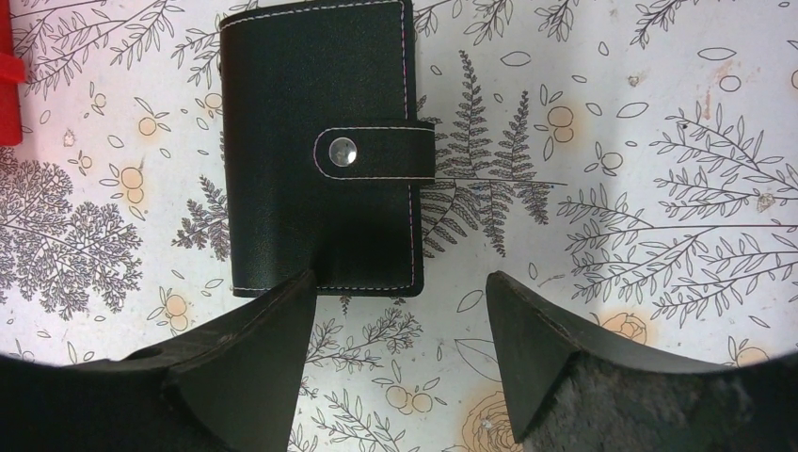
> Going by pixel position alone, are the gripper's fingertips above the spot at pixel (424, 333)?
yes
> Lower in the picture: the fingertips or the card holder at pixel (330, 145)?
the fingertips
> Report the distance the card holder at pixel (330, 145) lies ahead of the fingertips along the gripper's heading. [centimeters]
2.8 centimeters
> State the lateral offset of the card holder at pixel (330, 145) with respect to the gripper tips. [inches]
left 0.9 inches
